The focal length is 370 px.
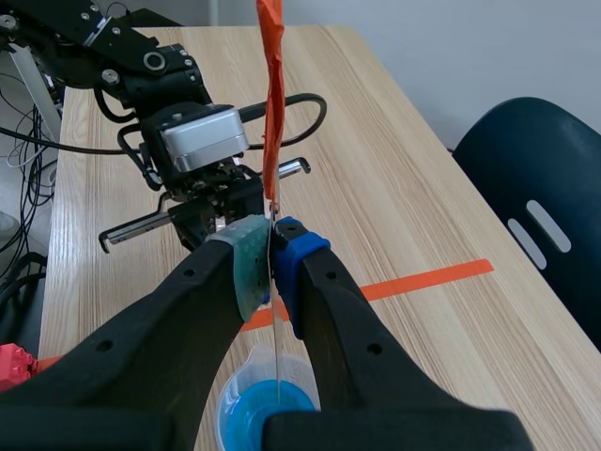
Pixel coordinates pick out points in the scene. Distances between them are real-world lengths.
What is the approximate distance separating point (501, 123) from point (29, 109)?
1.643 m

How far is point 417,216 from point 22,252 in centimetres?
114.9

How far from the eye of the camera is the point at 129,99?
0.932 ft

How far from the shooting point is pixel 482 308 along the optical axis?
17.72 inches

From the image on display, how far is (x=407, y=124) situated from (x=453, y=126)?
527mm

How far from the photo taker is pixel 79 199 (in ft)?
1.557

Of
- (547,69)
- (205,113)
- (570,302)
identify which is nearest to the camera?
(205,113)

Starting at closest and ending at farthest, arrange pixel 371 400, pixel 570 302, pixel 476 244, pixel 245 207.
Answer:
1. pixel 371 400
2. pixel 245 207
3. pixel 476 244
4. pixel 570 302

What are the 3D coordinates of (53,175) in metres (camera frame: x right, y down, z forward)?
(-0.864, -0.165, 1.241)

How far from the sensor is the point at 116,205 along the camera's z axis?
0.477m

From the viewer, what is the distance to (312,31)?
83.1 centimetres

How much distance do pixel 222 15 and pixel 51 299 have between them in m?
1.002

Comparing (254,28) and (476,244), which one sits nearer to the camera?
(476,244)

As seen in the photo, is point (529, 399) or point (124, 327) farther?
point (529, 399)

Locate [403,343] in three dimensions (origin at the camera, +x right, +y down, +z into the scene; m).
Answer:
(0.109, 0.135, 0.412)

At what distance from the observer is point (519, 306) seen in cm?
45.9

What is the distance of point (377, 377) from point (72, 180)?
548mm

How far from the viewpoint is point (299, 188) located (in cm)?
53.5

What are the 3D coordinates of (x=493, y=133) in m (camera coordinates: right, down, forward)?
(0.352, -0.169, 0.687)

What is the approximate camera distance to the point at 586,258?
583mm

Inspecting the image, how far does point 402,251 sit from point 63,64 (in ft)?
1.341

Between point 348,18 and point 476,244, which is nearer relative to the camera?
point 476,244

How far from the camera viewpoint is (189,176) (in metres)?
0.256
